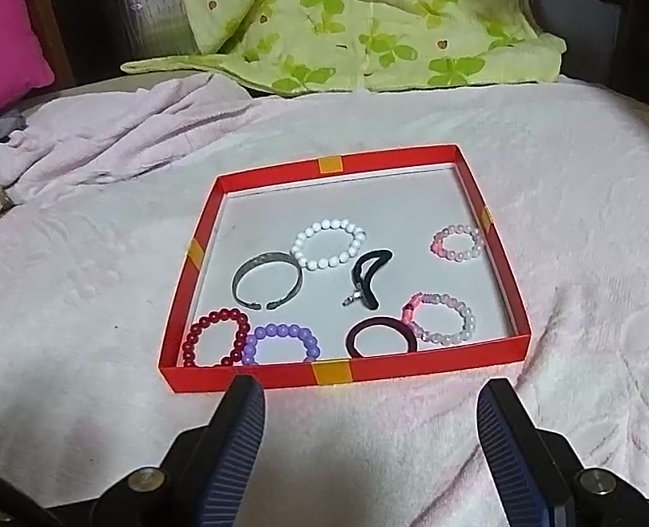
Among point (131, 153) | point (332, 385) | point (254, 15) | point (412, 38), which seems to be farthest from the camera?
point (254, 15)

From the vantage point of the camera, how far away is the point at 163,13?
1031mm

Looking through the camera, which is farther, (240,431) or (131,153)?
(131,153)

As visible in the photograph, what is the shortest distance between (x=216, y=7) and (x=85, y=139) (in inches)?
16.69

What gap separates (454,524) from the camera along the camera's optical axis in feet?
0.822

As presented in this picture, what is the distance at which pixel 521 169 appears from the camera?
20.33 inches

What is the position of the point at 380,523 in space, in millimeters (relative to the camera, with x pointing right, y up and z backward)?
(31, -155, -262)

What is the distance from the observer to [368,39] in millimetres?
838

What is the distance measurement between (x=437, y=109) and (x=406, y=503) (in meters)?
0.549

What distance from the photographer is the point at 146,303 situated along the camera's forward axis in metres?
0.446

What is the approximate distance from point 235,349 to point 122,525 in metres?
0.308

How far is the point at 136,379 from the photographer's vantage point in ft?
1.232

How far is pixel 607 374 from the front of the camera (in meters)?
0.304

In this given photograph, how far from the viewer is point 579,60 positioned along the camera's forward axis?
99.4 cm

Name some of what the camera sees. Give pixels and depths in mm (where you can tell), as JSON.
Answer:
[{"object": "purple bead bracelet", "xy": [284, 344]}, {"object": "dark maroon ring-shaped band", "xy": [380, 338]}, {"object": "black hair clip", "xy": [364, 274], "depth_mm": 415}, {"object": "red tray", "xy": [333, 374], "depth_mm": 335}, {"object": "white bead bracelet", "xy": [330, 245]}, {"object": "grey metal bangle", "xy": [264, 279]}]

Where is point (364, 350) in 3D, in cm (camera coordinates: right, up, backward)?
(2.9, -6.4, -35.5)

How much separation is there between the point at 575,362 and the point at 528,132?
36.7cm

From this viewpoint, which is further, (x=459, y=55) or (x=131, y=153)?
(x=459, y=55)
